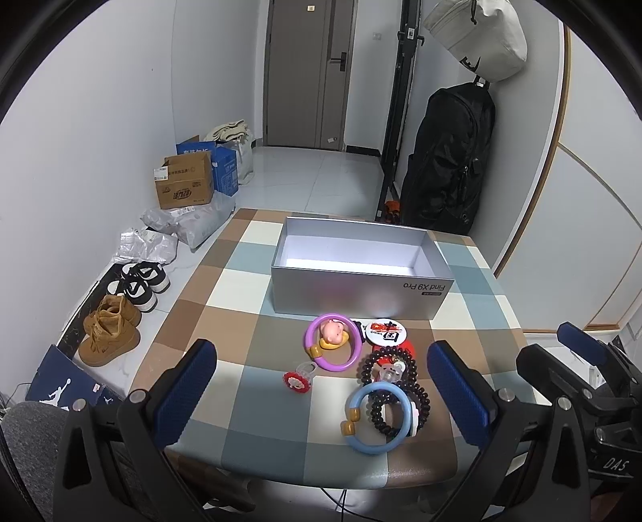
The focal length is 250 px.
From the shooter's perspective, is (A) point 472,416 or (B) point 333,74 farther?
(B) point 333,74

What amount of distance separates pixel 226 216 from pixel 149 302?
23.59 inches

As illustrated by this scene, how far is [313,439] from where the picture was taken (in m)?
0.161

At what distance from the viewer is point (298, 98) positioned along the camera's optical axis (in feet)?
6.470

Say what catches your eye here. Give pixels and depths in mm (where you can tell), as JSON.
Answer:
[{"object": "round white badge", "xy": [385, 331], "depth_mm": 236}, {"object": "purple bracelet", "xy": [331, 347]}, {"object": "open silver box", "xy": [357, 295], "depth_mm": 236}, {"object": "small red ring", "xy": [297, 380]}, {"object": "checked tabletop", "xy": [193, 297], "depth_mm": 258}, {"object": "blue bracelet", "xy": [379, 418]}]

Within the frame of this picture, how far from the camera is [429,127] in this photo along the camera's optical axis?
50.5 cm

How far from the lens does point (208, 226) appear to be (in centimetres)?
101.2

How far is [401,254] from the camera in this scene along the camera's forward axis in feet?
1.039

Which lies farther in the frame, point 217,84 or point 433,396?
point 217,84

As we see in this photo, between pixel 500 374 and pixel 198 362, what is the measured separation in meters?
0.283

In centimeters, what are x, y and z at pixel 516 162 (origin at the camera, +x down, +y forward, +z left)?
(-23.2, 35.6, -40.9)

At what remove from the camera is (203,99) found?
3.776ft

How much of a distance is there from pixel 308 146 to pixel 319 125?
0.265 meters

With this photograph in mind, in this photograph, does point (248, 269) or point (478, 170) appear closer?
point (248, 269)

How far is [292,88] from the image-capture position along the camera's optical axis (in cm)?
190.3

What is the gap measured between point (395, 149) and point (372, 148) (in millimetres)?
1503

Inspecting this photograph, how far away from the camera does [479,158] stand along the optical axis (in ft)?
1.412

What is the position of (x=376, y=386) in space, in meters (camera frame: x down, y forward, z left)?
(0.088, 0.177, -0.044)
